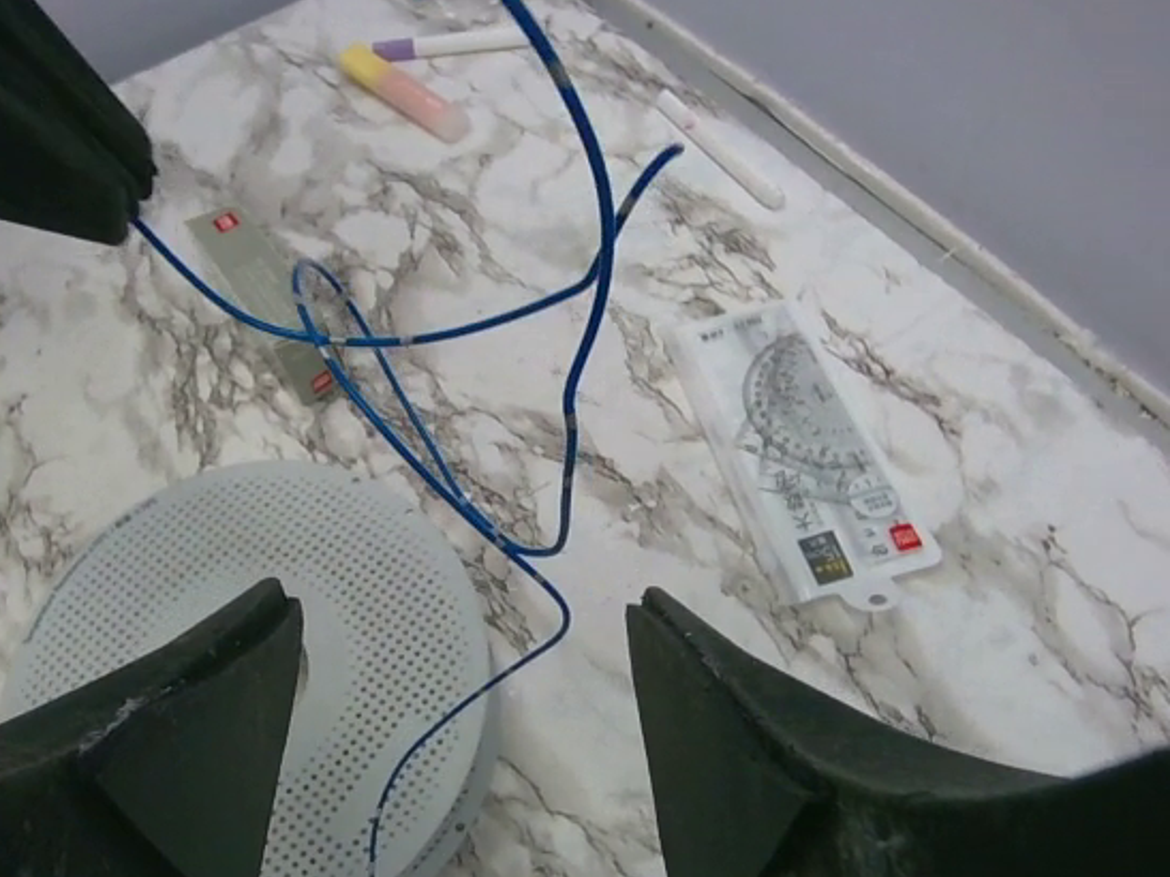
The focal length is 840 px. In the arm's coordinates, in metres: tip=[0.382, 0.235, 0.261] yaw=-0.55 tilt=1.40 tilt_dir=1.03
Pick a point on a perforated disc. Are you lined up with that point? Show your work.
Perforated disc: pixel (379, 580)
Spot straight below the gripper: (512, 831)
Error right in the image ~ -0.051 m
Error up in the image ~ 0.089 m
Image right, in the arm's axes = (cos(yaw), sin(yaw)) = (cos(-0.55), sin(-0.55)) = (0.853, -0.523)
Image up, in the arm's axes = (-sin(yaw), cos(yaw)) = (0.523, 0.853)
Move = error right * image right + error up * image up = -0.051 * (0.853, -0.523) + 0.089 * (0.523, 0.853) = (0.003, 0.103) m
New position = tip + move = (0.382, 0.235) + (0.003, 0.103) = (0.385, 0.338) m
Distance to move = sqrt(0.003**2 + 0.103**2) = 0.103 m
Lined up (within 0.02 m)? 0.103 >= 0.02, so no
